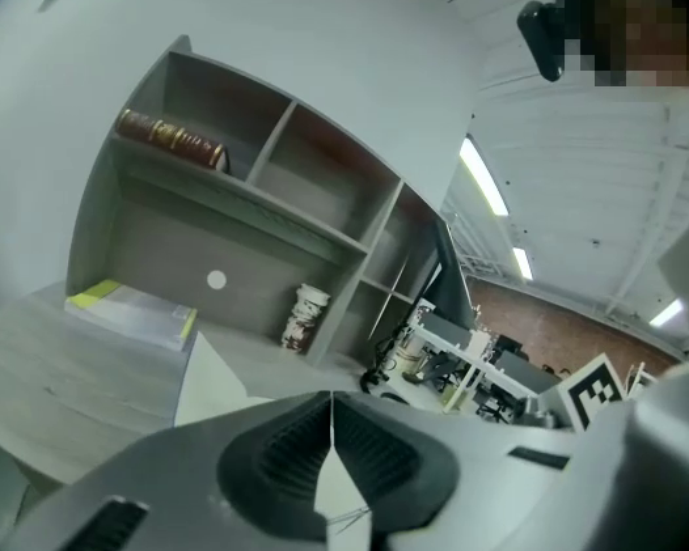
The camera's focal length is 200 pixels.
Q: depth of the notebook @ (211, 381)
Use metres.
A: 0.186 metres.
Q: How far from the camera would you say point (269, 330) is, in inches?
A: 21.3 inches.
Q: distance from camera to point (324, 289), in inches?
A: 23.3 inches.
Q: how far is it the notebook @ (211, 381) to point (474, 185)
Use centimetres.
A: 322.4 centimetres.
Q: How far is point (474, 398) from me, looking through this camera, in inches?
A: 103.7 inches.
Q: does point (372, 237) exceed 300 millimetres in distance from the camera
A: Yes.
